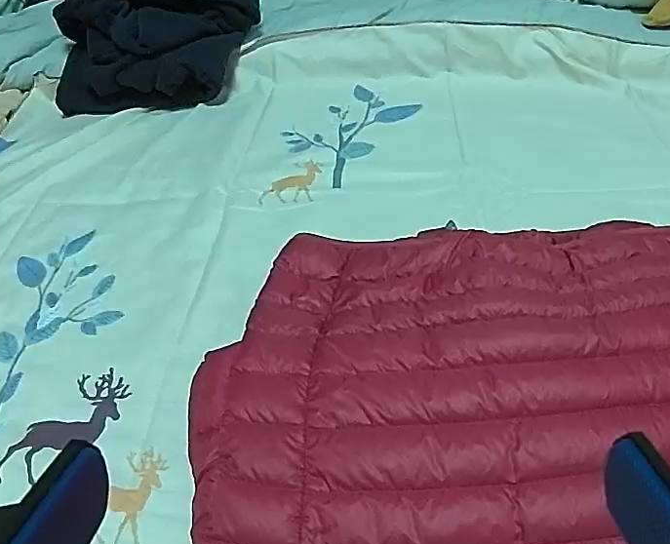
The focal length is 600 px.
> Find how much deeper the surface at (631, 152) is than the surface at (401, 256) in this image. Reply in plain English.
About 19.1 centimetres.
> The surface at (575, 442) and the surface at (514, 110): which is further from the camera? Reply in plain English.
The surface at (514, 110) sits farther back.
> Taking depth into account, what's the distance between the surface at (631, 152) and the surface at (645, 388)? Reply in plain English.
Somewhere around 40.8 centimetres.
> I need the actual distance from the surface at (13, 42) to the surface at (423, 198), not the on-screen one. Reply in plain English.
Estimated: 75.2 centimetres.
